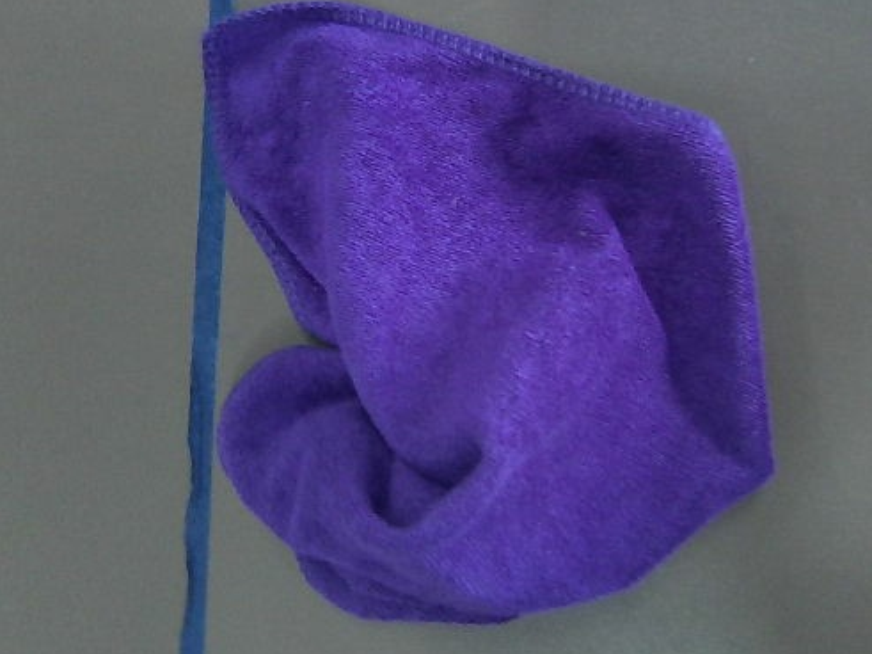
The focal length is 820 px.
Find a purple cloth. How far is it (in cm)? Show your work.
Pixel: (505, 235)
Edges: (480, 43), (501, 618)
Apparent span = √((501 - 480)² + (618 - 43)²) = 575 px
True span ≈ 16.9 cm
Distance = focal length × true span / apparent span = 820 × 16.9 / 575 = 24.1 cm
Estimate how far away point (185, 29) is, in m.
0.277
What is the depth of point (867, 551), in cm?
25.9
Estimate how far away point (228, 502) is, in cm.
29.5
